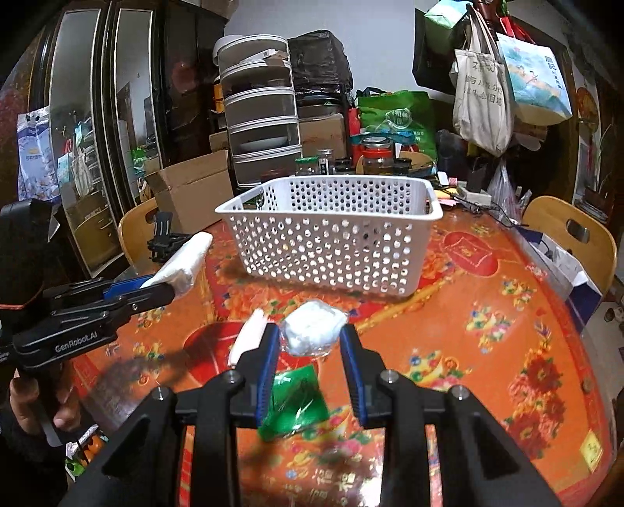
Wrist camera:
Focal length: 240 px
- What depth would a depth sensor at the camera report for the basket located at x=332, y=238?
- Roughly 27.1 centimetres.
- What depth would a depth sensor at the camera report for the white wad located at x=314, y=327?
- Roughly 12.0 centimetres.
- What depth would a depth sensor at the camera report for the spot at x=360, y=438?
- Roughly 16.3 centimetres.
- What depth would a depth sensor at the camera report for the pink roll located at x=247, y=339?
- Roughly 23.8 centimetres.
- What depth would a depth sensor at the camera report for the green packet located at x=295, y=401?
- Roughly 19.3 centimetres.
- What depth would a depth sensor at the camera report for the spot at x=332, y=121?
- Roughly 93.6 centimetres.
